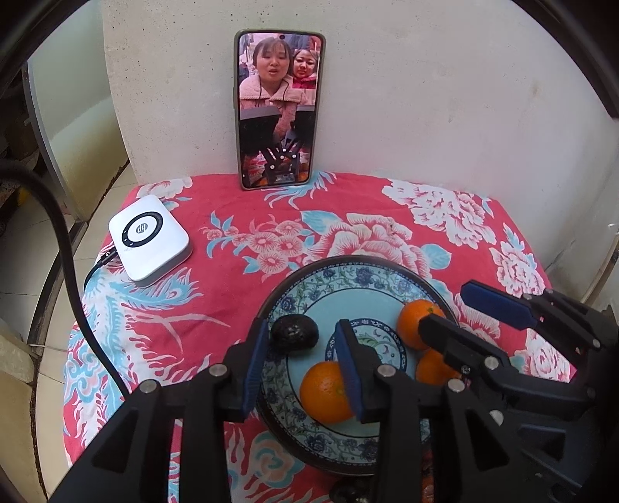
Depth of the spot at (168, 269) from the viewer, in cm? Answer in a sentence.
The estimated depth of the spot at (168, 269) from the camera is 16.3 cm.
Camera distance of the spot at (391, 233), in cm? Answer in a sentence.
The camera is separated from the spot at (391, 233) by 21.2 cm.
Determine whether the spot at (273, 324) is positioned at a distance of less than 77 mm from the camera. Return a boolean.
false
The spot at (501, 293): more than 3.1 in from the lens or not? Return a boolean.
true
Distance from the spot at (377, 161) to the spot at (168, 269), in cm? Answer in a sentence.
The segment joining the spot at (168, 269) and the spot at (377, 161) has a length of 24.6 cm.
